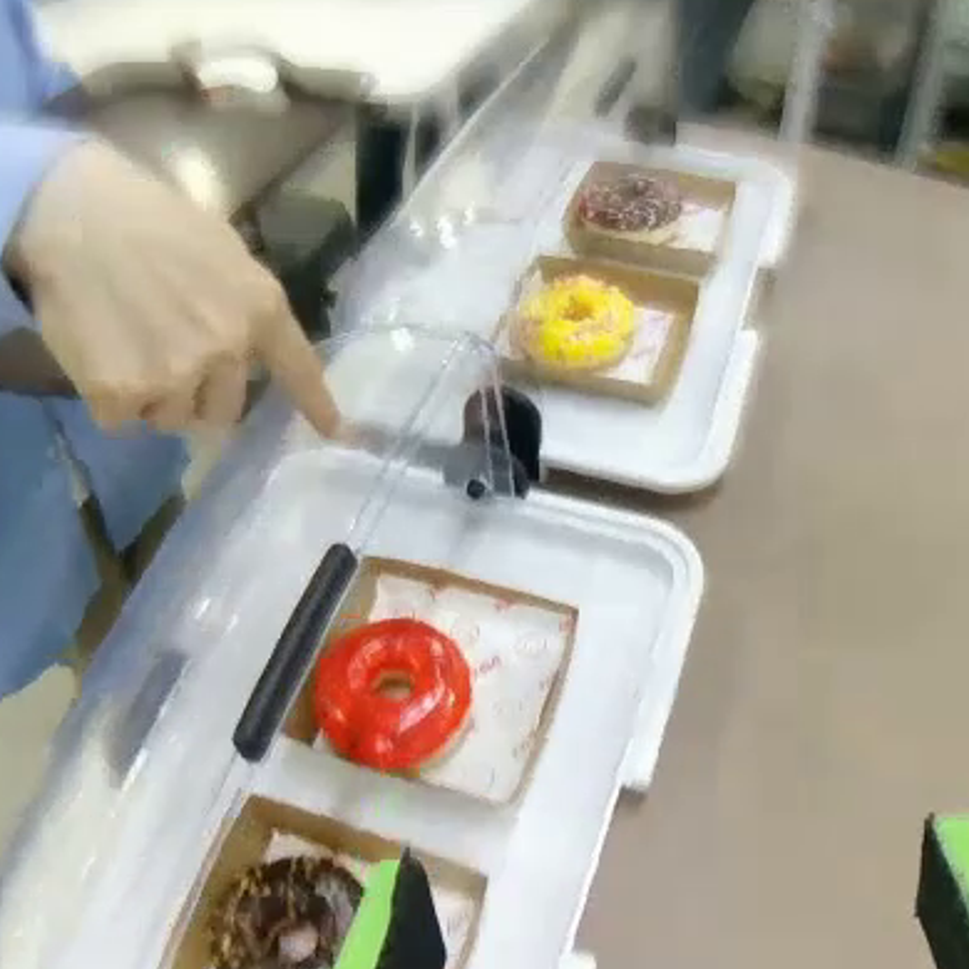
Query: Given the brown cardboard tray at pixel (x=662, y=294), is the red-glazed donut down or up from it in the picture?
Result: down
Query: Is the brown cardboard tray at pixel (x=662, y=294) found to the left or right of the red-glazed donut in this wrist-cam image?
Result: right
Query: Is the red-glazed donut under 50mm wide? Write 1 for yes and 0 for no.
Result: 0
